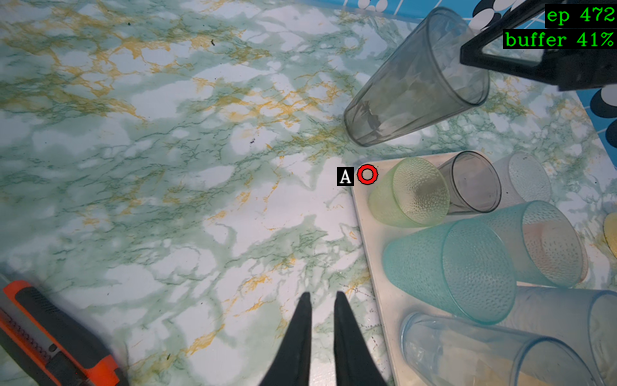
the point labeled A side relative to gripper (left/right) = right
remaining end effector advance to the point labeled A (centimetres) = 22.0
